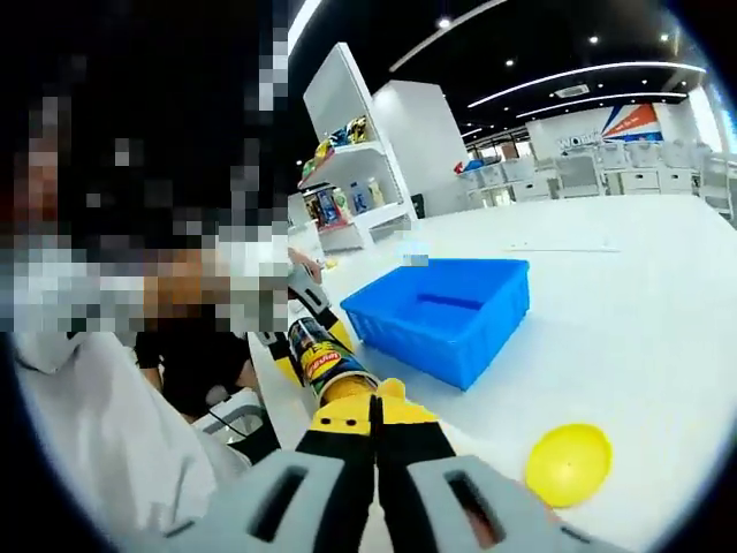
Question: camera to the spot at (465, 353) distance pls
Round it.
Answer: about 20 centimetres

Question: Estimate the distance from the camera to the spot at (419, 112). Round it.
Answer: about 263 centimetres

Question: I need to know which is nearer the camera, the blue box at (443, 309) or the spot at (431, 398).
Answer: the spot at (431, 398)

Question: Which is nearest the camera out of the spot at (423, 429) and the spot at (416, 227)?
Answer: the spot at (423, 429)

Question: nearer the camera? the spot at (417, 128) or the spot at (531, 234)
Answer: the spot at (531, 234)

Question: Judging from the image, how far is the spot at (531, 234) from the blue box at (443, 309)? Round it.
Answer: about 38 centimetres

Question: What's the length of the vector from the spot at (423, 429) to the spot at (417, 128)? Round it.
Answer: about 318 centimetres

